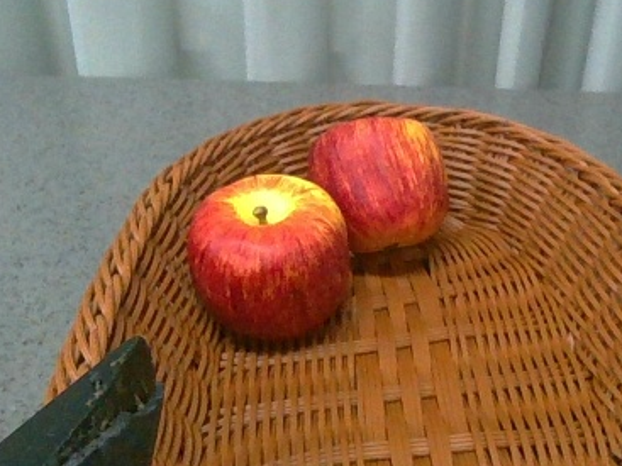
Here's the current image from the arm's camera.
Question: tcp to the wicker basket at 492,431 along the approach axis, how far
I need it in centimetres. Tell me briefly.
Answer: 11.1 cm along the approach axis.

Question: Robot, how far up or down in your own frame do you need to shift to line up with the wicker basket at 492,431 in centimetres? Answer in a sentence.
Answer: Nudge it 14.4 cm down.

Question: Does the end effector need a leftward or rightward shift to align with the wicker basket at 492,431? Tell me briefly.
Answer: From what I can see, right.

